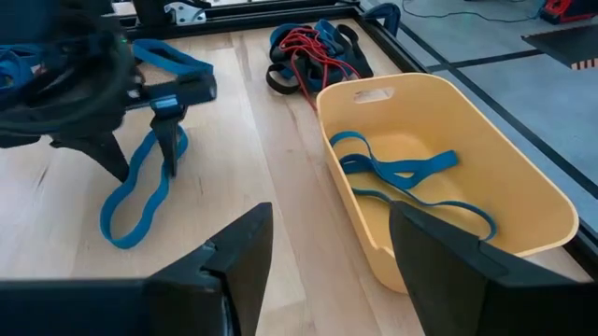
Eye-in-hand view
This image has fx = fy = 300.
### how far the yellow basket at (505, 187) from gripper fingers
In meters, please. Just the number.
0.224

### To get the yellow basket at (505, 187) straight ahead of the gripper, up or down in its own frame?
down

